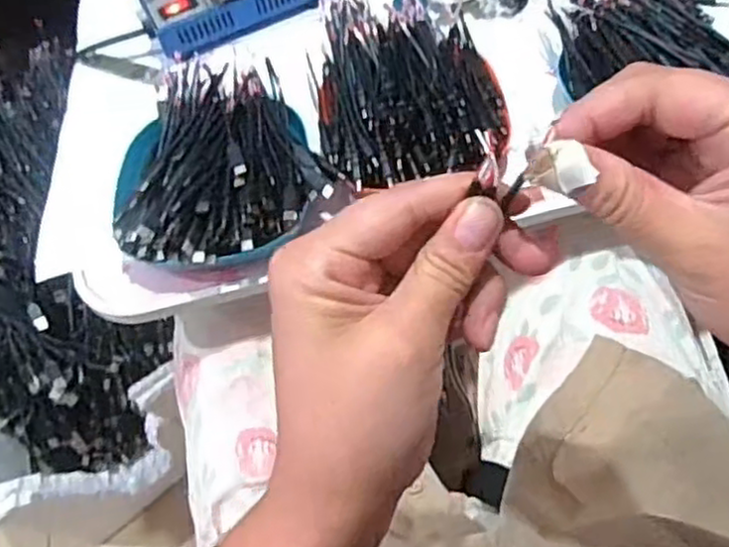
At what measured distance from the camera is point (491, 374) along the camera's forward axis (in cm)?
58.3

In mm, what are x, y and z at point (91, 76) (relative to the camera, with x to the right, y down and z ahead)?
(-231, -172, 607)

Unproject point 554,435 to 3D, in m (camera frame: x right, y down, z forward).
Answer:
(0.125, 0.102, 0.468)

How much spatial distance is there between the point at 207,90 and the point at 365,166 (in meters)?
0.142

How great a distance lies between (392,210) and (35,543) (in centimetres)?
89.0

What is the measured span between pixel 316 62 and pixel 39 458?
1.884 feet

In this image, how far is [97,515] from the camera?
960mm

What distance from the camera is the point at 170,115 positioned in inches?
20.34

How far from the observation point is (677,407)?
1.554 feet

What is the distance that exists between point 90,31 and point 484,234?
56.1 centimetres

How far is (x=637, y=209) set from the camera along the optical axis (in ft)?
0.713

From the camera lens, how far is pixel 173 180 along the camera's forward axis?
476 mm

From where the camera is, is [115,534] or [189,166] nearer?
[189,166]

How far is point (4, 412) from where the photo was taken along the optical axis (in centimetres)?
87.8

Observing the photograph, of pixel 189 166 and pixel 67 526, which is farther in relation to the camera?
pixel 67 526

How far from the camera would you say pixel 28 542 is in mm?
950

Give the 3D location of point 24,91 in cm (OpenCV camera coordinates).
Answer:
(-42.3, -23.4, 90.0)

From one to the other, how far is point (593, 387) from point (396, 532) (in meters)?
0.162

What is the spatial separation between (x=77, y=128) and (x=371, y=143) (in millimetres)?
261

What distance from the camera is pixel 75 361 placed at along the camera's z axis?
0.863 m
